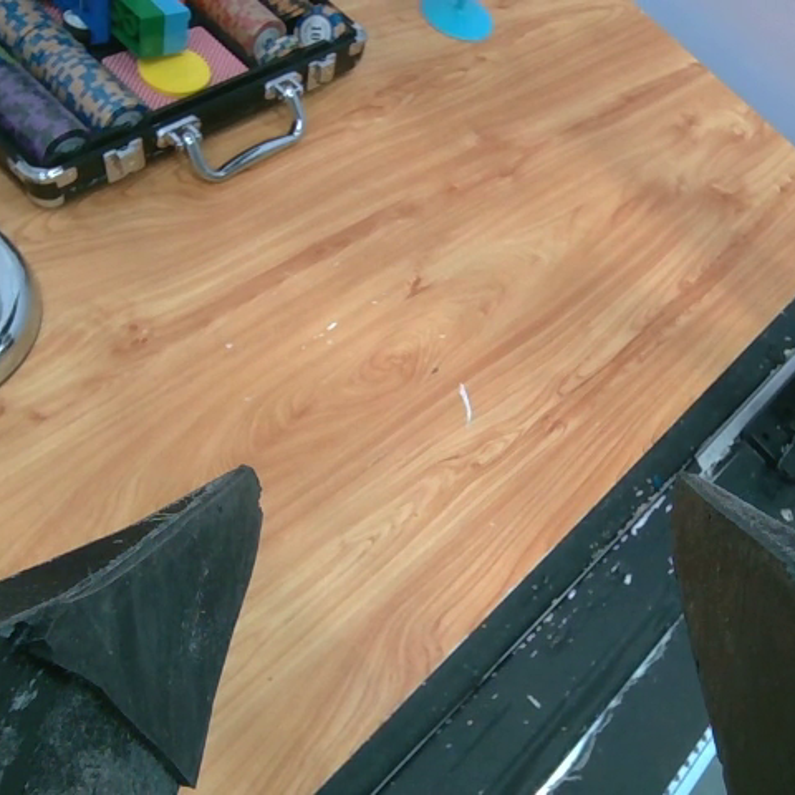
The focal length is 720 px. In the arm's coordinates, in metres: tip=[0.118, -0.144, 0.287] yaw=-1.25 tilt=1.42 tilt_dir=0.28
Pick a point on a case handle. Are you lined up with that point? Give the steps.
Case handle: pixel (179, 136)
Where the gripper would land if it went straight down: (309, 689)
Gap right in the picture ≈ -0.132 m
Gap up in the picture ≈ 0.343 m
Picture right, in the arm's axes = (cos(yaw), sin(yaw)) = (cos(-1.25), sin(-1.25)) = (0.315, -0.949)
Picture up, in the arm's axes = (-sin(yaw), cos(yaw)) = (0.949, 0.315)
Move = gap right × picture right + gap up × picture up = -0.132 × (0.315, -0.949) + 0.343 × (0.949, 0.315) = (0.284, 0.233) m
New position = tip + move = (0.118, -0.144) + (0.284, 0.233) = (0.402, 0.089) m
Length of the move = √(0.284² + 0.233²) = 0.367 m
Lined up (within 0.02 m)? 0.367 ≥ 0.02, so no
